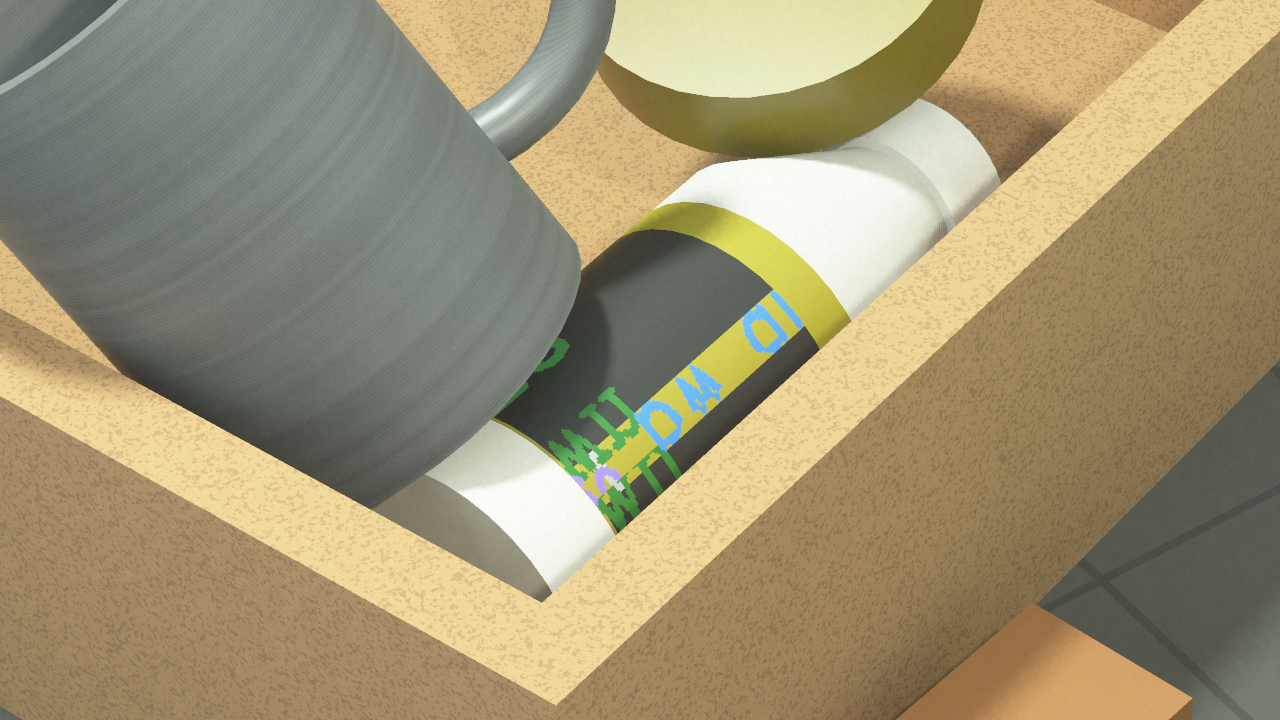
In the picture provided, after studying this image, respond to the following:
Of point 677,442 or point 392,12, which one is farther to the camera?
point 392,12

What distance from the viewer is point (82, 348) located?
0.800 metres

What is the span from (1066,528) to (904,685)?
44mm

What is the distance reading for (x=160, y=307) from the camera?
68.0 centimetres

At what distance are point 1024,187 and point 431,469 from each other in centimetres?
10.0

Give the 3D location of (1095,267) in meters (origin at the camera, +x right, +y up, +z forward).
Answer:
(0.070, 0.014, 0.716)

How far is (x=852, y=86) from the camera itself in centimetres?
75.2

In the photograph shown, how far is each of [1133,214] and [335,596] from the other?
0.145 meters

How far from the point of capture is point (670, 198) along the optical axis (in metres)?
0.754

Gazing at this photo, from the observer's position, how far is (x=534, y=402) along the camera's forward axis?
710 millimetres

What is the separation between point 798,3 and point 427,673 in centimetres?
15.5

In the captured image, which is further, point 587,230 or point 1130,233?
point 587,230

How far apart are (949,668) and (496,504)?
0.083m

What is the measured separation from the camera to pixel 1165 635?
743 mm

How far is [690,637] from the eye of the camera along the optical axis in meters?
0.658

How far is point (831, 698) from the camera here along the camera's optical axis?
70.3 centimetres

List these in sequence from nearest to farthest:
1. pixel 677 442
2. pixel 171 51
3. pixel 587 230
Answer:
pixel 171 51, pixel 677 442, pixel 587 230

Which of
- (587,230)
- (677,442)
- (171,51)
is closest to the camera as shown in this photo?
(171,51)

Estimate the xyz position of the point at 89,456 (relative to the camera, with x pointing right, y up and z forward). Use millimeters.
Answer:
(-80, -14, 679)

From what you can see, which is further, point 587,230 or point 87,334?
point 587,230

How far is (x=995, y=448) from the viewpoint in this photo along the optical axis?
2.341 feet

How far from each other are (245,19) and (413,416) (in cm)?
6.5

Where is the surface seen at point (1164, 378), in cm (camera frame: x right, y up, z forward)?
(8.5, -0.3, 75.4)
